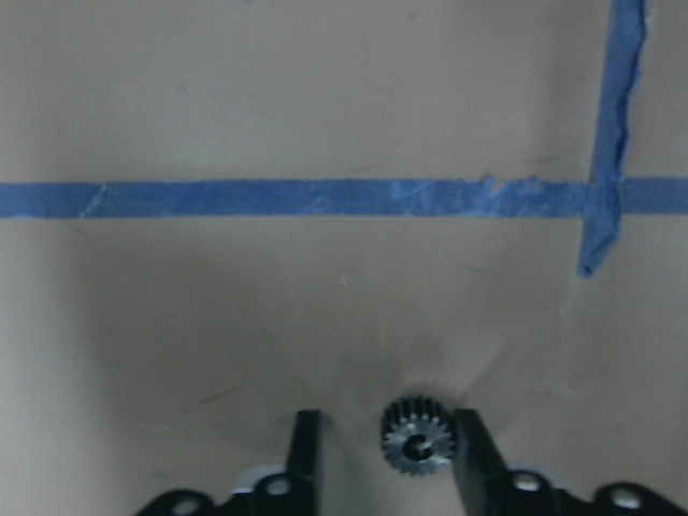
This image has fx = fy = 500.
(1) Measure the straight-line distance from the spot at pixel (654, 186) to the spot at pixel (538, 455). (Unit: cm)
Solution: approximately 9 cm
(2) Measure the spot at pixel (182, 139) to the spot at pixel (596, 281), straight line. (Unit: cm)
Solution: approximately 12 cm
(3) Please compute the straight-line distance between the spot at pixel (238, 103) and the spot at pixel (443, 496). (Unit: cm)
Solution: approximately 14 cm
